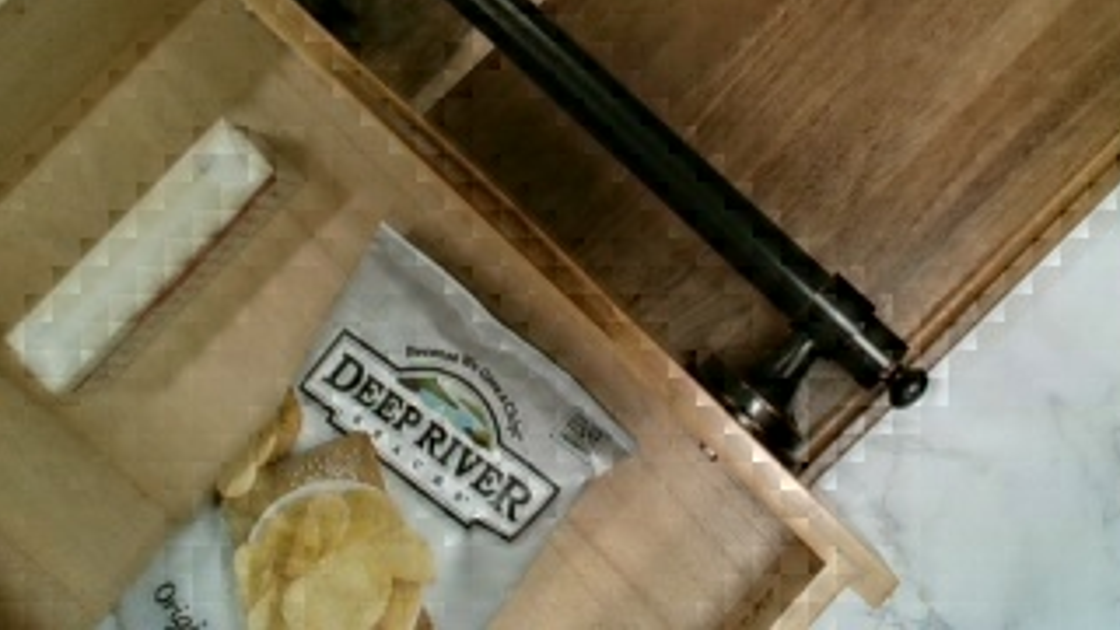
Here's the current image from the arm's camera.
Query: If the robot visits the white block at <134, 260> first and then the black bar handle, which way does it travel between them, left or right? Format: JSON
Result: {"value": "right"}
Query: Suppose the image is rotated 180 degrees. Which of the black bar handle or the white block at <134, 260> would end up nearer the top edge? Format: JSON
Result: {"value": "the white block"}
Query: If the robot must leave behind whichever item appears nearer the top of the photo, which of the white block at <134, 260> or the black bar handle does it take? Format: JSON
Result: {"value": "the white block"}
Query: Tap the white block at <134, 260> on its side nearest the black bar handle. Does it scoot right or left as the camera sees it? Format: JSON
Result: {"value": "left"}
